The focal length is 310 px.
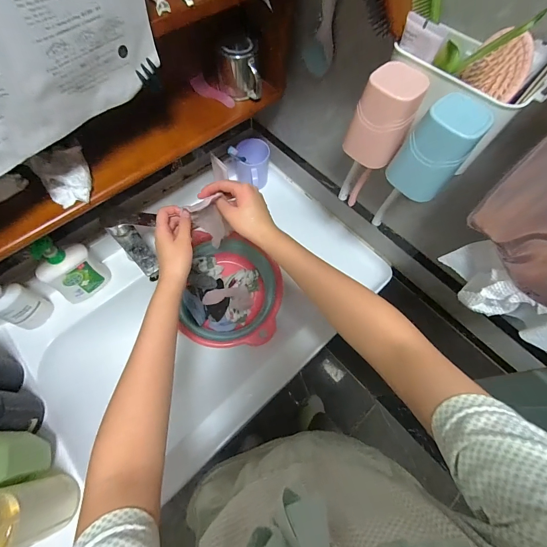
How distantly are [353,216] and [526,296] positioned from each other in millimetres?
424

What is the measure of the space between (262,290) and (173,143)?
0.436 metres

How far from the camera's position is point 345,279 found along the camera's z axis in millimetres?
392

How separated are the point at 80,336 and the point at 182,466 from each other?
34.8cm

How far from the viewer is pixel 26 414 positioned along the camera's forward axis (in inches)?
20.92

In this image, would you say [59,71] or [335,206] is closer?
[59,71]

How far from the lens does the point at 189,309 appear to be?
0.736 metres

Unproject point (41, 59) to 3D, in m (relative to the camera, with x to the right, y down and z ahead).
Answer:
(-0.222, -0.205, 0.276)

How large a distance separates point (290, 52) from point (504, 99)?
34.6cm

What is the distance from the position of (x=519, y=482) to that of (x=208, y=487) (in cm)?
45.4

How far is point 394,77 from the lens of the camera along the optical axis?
323 millimetres

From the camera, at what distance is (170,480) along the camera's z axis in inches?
20.88

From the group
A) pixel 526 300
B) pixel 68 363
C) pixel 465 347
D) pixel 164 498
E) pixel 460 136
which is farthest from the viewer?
pixel 465 347

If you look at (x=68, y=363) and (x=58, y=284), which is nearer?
(x=58, y=284)

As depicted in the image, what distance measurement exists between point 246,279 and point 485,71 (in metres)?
0.607

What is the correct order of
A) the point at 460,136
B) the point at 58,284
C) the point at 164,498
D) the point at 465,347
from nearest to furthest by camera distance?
the point at 460,136, the point at 164,498, the point at 58,284, the point at 465,347

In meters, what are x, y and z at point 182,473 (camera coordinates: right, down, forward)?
(-0.157, 0.334, 0.542)

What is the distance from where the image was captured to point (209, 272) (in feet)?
2.596

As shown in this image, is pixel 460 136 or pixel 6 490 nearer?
pixel 460 136

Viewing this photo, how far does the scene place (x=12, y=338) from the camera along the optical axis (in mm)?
633

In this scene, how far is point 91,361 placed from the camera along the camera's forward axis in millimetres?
686

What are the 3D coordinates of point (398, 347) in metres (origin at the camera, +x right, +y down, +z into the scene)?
(0.132, 0.077, 0.340)

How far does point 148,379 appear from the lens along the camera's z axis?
34.7 cm
